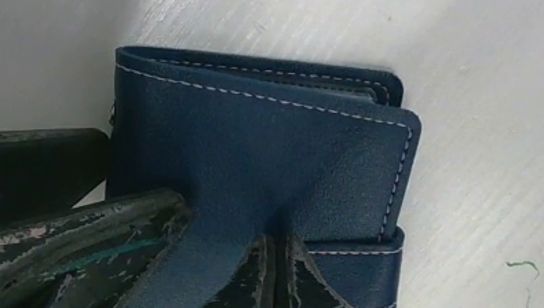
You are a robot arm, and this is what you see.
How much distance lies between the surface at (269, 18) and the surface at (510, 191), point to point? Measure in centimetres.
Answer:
8.3 centimetres
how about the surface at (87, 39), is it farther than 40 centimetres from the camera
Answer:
no
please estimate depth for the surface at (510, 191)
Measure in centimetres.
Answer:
16.7 centimetres
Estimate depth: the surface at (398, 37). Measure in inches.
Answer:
6.1 inches
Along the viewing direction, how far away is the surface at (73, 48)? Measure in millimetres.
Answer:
155 millimetres
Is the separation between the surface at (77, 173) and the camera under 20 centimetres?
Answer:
yes
